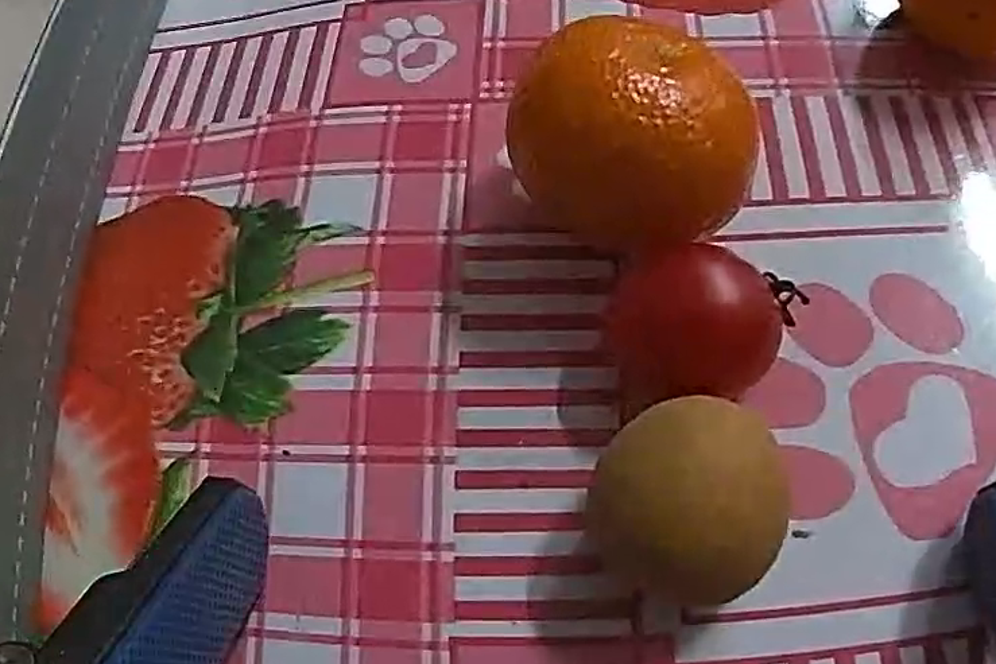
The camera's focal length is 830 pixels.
**If one sentence says the yellow-green fruit at pixel <689, 496> is not left of centre and another says the yellow-green fruit at pixel <689, 496> is not right of centre, which sentence is correct, the first or the second?**
the first

**If the camera turned away from the yellow-green fruit at pixel <689, 496> by mistake, from which edge of the view would the yellow-green fruit at pixel <689, 496> leave, left or right?**
right

